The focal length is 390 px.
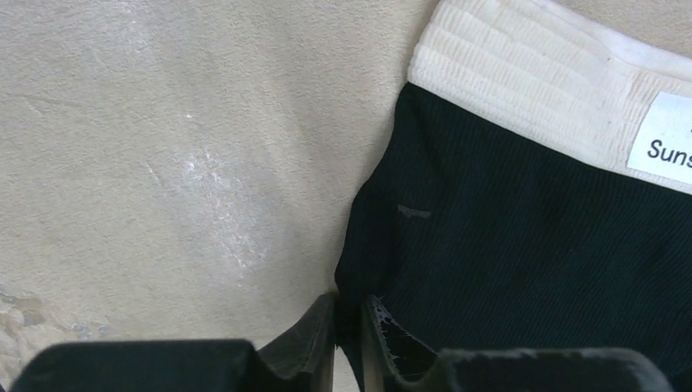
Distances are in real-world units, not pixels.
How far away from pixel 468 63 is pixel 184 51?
9.0 cm

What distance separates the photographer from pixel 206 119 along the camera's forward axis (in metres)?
0.130

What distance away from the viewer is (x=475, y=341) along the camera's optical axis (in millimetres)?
154

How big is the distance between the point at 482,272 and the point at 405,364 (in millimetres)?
80

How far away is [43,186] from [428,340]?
0.488 feet

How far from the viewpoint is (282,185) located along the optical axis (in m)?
0.138

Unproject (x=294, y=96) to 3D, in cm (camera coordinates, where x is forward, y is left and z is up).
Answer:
(12.9, 1.7, 3.2)

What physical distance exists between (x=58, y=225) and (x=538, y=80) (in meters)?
0.172

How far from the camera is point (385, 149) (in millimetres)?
137

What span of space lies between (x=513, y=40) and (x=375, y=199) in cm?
6.9

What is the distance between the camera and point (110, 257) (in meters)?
0.141

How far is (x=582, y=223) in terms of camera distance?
140 millimetres

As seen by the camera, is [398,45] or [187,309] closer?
[398,45]

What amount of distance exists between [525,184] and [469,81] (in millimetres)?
42

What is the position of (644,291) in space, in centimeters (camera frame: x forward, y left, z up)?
(15.1, -11.8, -3.8)

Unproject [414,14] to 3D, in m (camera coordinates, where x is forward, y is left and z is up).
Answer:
(0.125, -0.022, 0.057)

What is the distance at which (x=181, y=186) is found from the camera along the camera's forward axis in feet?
0.445

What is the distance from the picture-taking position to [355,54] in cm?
12.7

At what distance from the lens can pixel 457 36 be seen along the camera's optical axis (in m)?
0.124

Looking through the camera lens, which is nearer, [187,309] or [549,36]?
[549,36]
